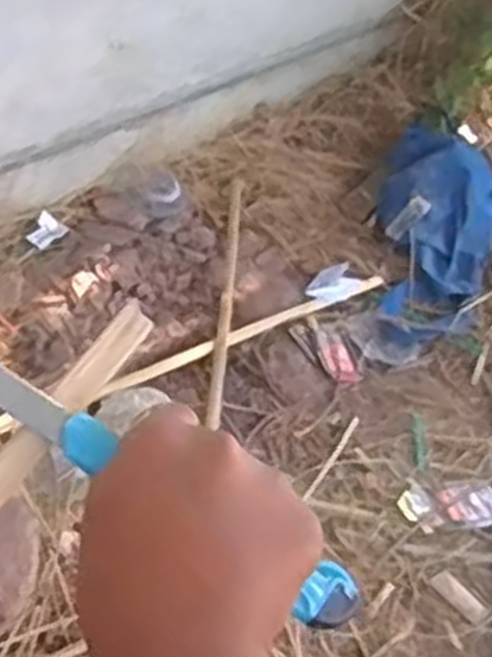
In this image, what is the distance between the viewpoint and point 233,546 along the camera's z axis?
0.367 meters

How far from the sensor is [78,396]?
401 millimetres

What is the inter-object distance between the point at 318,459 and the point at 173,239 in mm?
374

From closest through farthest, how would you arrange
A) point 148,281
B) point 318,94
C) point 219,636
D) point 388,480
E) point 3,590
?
point 219,636
point 3,590
point 388,480
point 148,281
point 318,94

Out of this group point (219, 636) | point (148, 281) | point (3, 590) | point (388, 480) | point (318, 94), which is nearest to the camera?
point (219, 636)

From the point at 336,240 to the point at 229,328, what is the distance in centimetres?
26.2

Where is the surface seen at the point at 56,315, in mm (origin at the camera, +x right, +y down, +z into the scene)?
(-224, -15, 1174)

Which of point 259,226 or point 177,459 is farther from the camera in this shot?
point 259,226

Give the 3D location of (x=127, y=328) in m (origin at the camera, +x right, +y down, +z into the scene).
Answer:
(-0.050, 0.000, 0.422)

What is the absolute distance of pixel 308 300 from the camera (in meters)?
1.287

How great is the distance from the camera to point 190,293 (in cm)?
127.6

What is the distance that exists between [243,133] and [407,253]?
313mm

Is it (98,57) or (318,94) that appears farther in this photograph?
(318,94)

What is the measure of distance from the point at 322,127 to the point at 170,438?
1232mm

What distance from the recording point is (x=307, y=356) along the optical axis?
4.004 feet

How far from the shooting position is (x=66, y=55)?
1135mm

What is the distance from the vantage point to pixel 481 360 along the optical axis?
1.270 m

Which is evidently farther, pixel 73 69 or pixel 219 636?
pixel 73 69

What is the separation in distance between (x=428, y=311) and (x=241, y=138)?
397 millimetres

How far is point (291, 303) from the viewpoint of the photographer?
4.194ft

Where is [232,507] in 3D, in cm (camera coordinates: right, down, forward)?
(-0.5, 6.6, 37.0)

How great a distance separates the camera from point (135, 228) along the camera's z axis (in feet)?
4.259

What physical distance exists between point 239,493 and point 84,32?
87.8 centimetres
